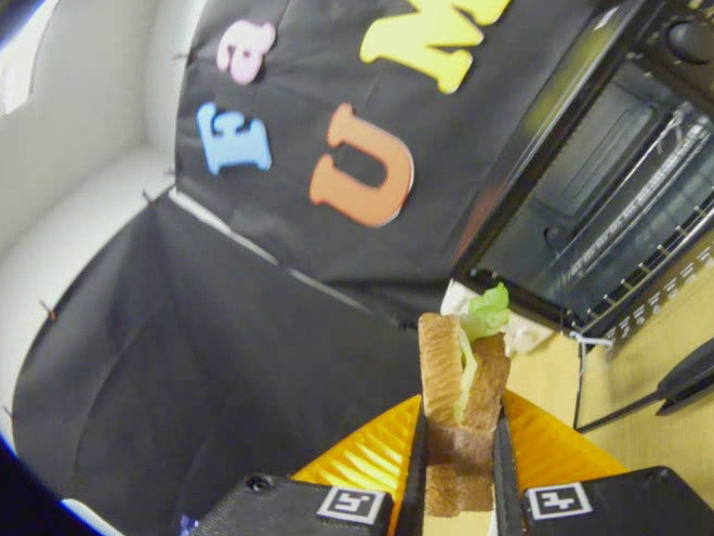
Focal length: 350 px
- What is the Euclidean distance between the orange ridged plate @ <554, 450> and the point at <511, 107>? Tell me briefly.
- Looks like 60.4 cm.
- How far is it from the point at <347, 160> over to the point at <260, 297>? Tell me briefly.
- About 54.9 cm apart.
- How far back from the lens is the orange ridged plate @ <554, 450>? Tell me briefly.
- The camera is 7.9 cm from the orange ridged plate @ <554, 450>.
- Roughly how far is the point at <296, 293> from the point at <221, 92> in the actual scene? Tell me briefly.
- Approximately 72.4 cm.
